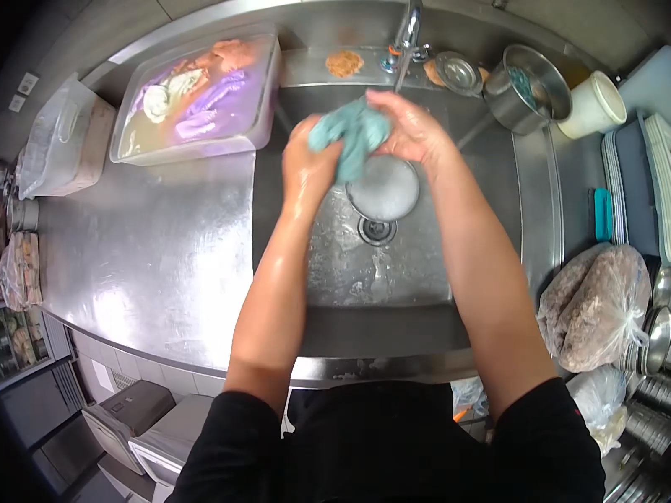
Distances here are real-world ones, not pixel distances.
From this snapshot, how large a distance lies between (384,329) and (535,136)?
645 mm

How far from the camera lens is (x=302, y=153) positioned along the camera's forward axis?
0.942 feet

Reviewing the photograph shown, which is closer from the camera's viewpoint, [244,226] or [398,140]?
[398,140]

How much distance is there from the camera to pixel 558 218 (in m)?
0.386

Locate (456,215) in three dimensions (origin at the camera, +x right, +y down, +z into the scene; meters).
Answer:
(0.145, -0.043, 0.283)

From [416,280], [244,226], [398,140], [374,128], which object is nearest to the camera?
[374,128]

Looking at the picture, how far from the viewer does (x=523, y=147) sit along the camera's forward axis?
15.64 inches

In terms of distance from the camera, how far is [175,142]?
36.3 cm

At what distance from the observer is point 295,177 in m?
0.300

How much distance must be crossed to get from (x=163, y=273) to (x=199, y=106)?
1.096ft

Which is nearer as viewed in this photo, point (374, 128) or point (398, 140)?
point (374, 128)

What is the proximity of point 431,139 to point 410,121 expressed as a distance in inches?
1.36

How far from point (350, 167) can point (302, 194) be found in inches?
2.88

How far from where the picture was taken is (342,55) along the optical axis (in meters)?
0.405

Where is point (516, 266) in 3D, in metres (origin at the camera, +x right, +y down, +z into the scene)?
(0.198, 0.018, 0.234)

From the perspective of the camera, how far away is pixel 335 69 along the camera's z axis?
0.413 meters

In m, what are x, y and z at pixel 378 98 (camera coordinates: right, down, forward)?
(0.051, -0.198, 0.288)

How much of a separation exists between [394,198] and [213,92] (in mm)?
501

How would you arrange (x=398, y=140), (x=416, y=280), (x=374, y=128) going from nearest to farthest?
(x=374, y=128)
(x=398, y=140)
(x=416, y=280)

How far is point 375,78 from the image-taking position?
0.426 metres

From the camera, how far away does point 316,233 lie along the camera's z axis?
77.3cm

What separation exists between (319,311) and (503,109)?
2.361 feet
